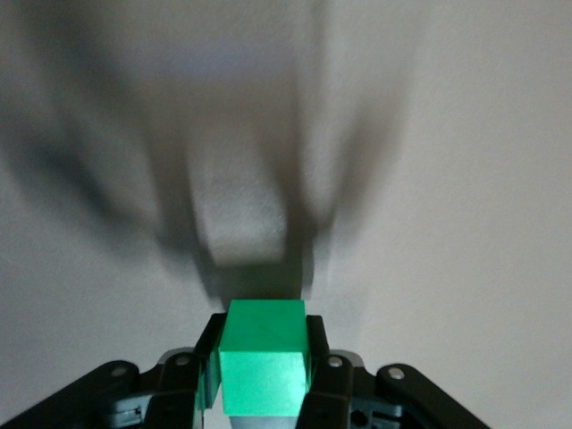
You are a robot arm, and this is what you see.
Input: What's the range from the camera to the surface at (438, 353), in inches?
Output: 7.8 in
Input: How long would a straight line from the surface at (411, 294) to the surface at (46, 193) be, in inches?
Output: 6.3 in
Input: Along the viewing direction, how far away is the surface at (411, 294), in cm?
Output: 16.8 cm
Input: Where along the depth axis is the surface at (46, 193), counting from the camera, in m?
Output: 0.125 m
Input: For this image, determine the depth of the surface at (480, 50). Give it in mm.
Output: 108 mm
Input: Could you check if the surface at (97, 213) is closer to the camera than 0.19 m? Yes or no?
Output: yes
